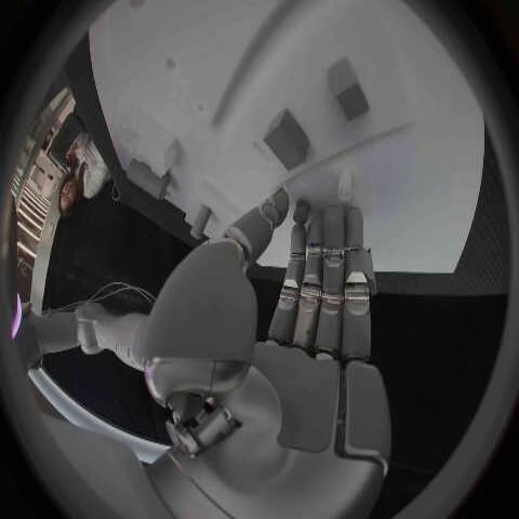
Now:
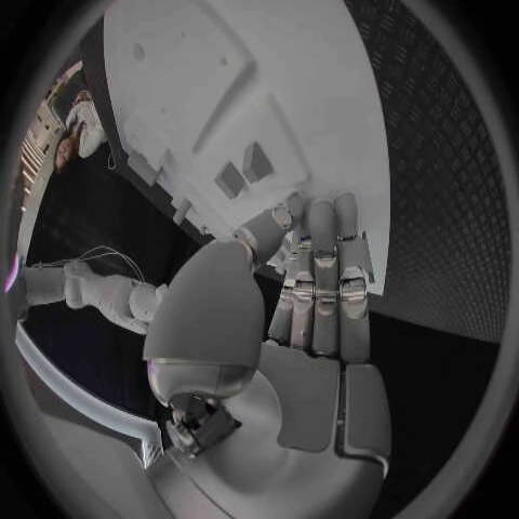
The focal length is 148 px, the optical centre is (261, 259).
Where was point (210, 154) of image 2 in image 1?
[242, 118]
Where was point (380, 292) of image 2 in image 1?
[450, 270]
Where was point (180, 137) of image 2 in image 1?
[193, 108]
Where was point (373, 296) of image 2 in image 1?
[440, 277]
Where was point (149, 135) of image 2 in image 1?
[150, 130]
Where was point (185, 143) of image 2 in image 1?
[202, 112]
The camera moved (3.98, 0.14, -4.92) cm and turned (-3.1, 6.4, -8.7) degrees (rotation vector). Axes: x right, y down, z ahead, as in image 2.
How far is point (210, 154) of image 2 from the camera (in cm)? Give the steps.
Match in image 1: (242, 118)
Lens distortion: too large to triangulate
Estimated depth ≈ 12.4 cm
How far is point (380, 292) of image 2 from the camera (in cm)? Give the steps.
Match in image 1: (450, 270)
Lens distortion: too large to triangulate
Estimated depth ≈ 14.9 cm
